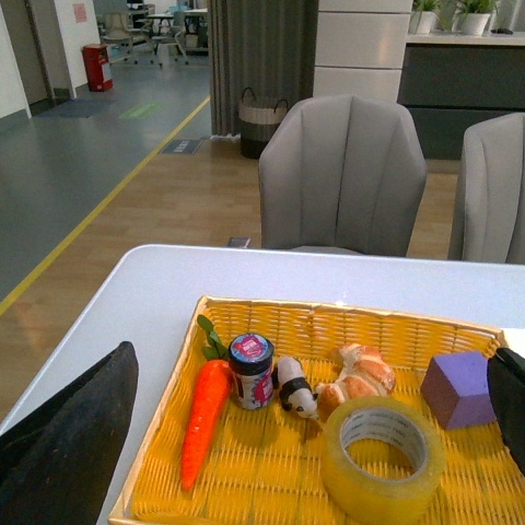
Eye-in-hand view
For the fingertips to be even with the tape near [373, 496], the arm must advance 146 millimeters.
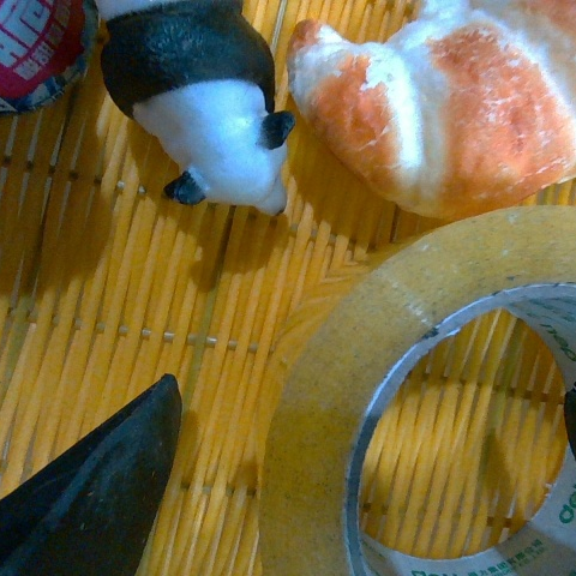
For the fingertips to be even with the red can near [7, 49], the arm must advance 29 millimeters.
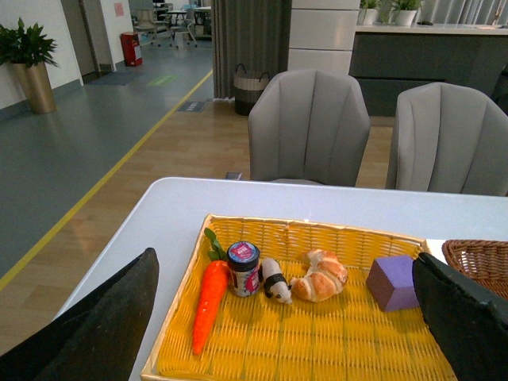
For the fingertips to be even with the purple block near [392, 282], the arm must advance 249 millimeters.
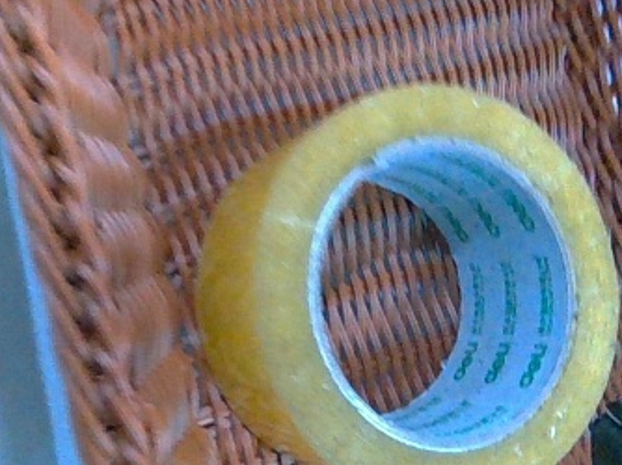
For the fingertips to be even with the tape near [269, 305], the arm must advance 72 millimeters.
